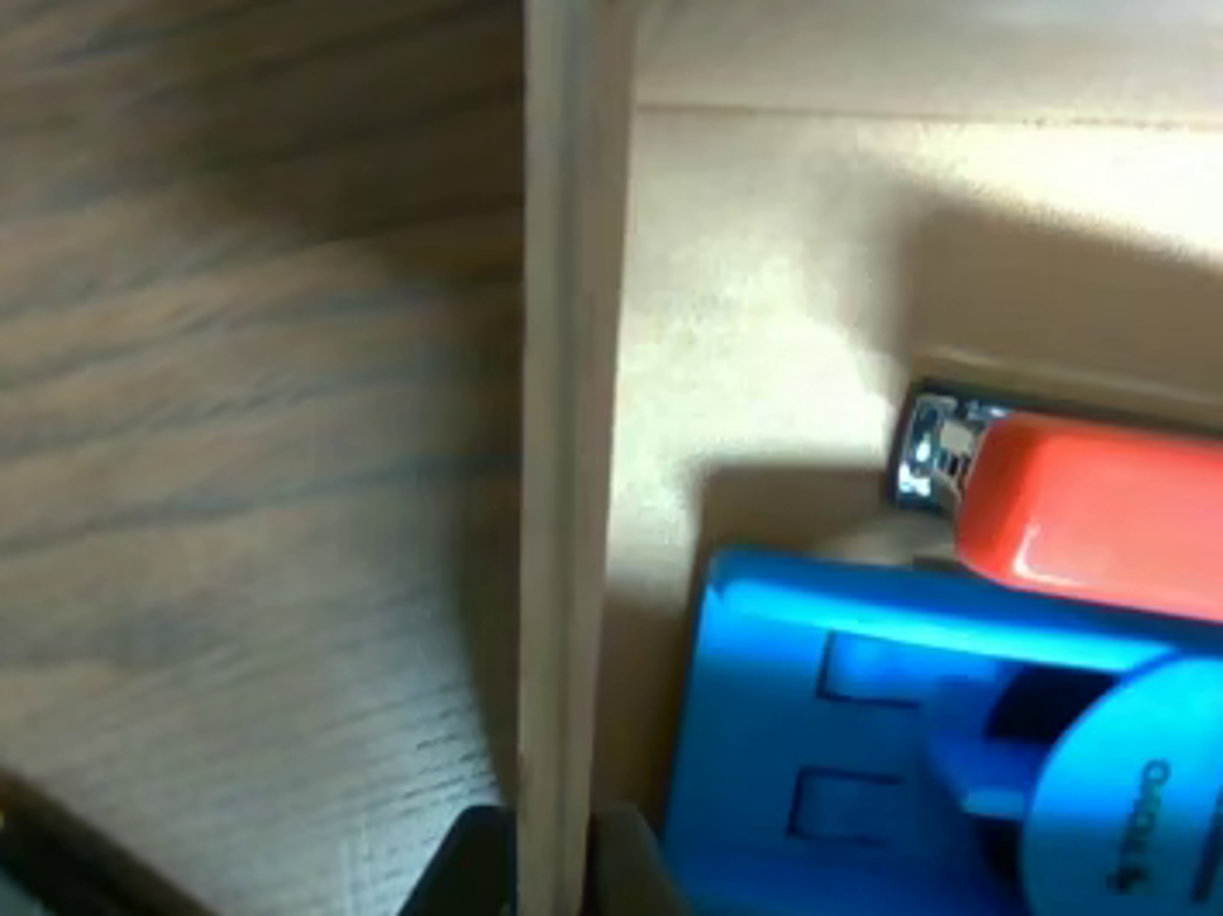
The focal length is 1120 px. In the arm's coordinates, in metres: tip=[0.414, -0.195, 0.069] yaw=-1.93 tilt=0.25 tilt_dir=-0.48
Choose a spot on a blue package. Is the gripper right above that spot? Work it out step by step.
Blue package: at (1014, 779)
Where the gripper would land: (514, 584)
Gap right in the picture ≈ 0.062 m
Gap up in the picture ≈ -0.014 m
Picture right, in the arm's axes = (cos(yaw), sin(yaw)) = (cos(-1.93), sin(-1.93)) = (-0.352, -0.936)
Picture up, in the arm's axes = (-sin(yaw), cos(yaw)) = (0.936, -0.352)
Move = gap right * picture right + gap up * picture up = 0.062 * (-0.352, -0.936) + (-0.014) * (0.936, -0.352) = (-0.035, -0.053) m
New position = tip + move = (0.414, -0.195) + (-0.035, -0.053) = (0.379, -0.248) m
Distance to move = sqrt((-0.035)^2 + (-0.053)^2) = 0.064 m
Lined up (within 0.02 m)? 0.064 >= 0.02, so no
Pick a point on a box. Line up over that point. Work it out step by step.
Box: at (1121, 129)
Where the gripper would land: (514, 584)
Gap right in the picture ≈ 0.080 m
Gap up in the picture ≈ 0.068 m
Picture right, in the arm's axes = (cos(yaw), sin(yaw)) = (cos(-1.93), sin(-1.93)) = (-0.352, -0.936)
Picture up, in the arm's axes = (-sin(yaw), cos(yaw)) = (0.936, -0.352)
Move = gap right * picture right + gap up * picture up = 0.080 * (-0.352, -0.936) + 0.068 * (0.936, -0.352) = (0.035, -0.099) m
New position = tip + move = (0.414, -0.195) + (0.035, -0.099) = (0.449, -0.294) m
Distance to move = sqrt(0.035^2 + (-0.099)^2) = 0.105 m
Lined up before moving (within 0.02 m)? 0.105 >= 0.02, so no
